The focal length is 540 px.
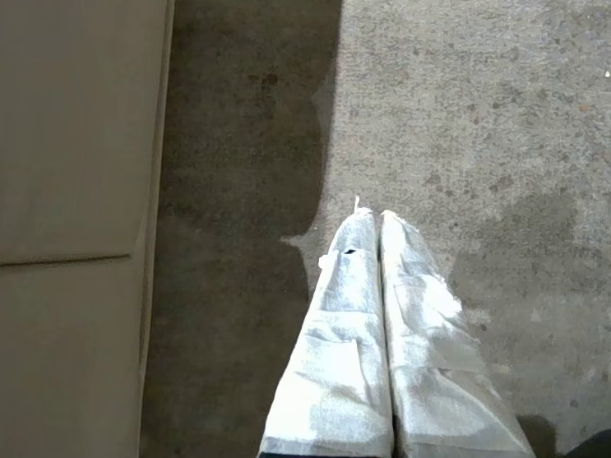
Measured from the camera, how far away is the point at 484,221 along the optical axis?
558mm

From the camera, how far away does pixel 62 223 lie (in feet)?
0.912

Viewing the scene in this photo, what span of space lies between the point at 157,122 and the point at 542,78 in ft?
1.304

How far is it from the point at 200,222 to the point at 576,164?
1.313ft

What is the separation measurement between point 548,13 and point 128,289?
19.53 inches

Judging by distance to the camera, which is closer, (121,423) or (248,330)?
(121,423)

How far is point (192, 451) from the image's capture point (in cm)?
56.8

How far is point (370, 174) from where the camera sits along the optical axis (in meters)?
0.567

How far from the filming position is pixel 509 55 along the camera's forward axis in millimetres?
560

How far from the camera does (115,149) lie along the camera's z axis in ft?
1.065

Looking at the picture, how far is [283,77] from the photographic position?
0.575 m

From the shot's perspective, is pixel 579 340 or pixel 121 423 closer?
pixel 121 423

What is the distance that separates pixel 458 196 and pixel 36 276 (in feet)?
1.373

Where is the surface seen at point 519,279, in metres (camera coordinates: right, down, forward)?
(0.225, 0.054, 0.554)

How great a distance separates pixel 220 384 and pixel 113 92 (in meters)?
0.355

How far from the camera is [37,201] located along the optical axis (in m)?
0.248

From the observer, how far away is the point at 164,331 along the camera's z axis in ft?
1.872

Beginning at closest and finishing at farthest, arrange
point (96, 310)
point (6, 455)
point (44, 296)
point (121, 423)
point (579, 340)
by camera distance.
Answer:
point (6, 455) → point (44, 296) → point (96, 310) → point (121, 423) → point (579, 340)

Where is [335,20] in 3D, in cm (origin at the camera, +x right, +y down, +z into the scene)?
(3.1, -21.8, 57.3)

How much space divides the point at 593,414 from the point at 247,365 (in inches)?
14.62

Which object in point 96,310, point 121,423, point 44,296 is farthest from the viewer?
point 121,423

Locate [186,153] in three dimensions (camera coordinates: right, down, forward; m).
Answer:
(-0.127, -0.079, 0.577)

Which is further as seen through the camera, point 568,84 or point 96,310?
point 568,84
